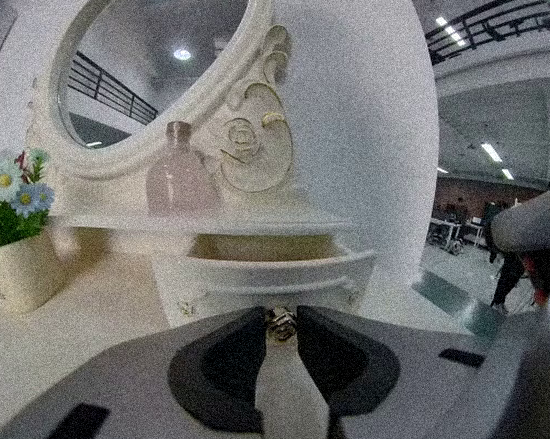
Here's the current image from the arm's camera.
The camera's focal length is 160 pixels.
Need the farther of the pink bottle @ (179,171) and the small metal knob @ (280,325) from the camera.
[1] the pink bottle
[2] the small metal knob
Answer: [1]
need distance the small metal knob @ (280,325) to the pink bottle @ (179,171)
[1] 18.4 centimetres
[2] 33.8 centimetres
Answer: [1]
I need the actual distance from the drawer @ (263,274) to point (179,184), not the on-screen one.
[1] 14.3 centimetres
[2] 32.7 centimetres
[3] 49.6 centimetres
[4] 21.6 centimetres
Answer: [1]
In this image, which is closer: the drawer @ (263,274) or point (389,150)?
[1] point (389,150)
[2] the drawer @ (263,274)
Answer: [2]
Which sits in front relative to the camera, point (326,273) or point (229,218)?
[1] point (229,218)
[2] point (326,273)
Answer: [2]
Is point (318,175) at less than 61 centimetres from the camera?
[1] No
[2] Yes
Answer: [2]
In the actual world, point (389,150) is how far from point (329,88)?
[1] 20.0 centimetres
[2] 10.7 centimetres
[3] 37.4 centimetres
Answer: [1]
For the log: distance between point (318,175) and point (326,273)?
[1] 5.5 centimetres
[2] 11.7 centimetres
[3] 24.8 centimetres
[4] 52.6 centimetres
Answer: [3]
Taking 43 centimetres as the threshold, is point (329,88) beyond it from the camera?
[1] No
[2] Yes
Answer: [1]
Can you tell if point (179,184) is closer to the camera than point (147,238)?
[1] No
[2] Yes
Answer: [2]
